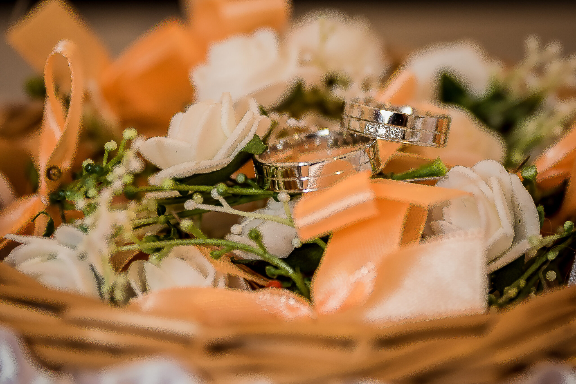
Q1. How far apart, point to point, are the wedding ring at column 315, row 160 and the green stem at column 232, row 245, in inches?
A1. 0.9 inches

Q2. How far apart, point to point, are the spot at column 431, row 326 and the diamond ring at column 395, row 123, in inches?
A2. 1.8 inches

Q3. How far apart, point to point, are the spot at column 254, row 299 and the white artificial rose at column 203, row 138, in inches?
A3. 1.1 inches

Q4. How far apart, point to point, are the spot at column 403, row 258 and the spot at column 348, row 295, in inches?
A4. 0.4 inches

Q5. how far away is the wedding ring at column 315, row 160 from the camera in this shot
[inches]
A5. 3.7 inches

Q6. Check if the diamond ring at column 395, row 123 is closer to camera than the spot at column 431, row 326.
A6. no

Q7. What's the z-distance of the green stem at column 232, row 245 from the camera, in inches?
A7. 3.3 inches

Q8. Determine whether the white artificial rose at column 203, row 138 is positioned at a distance of less than 5 inches from the camera.
A8. yes

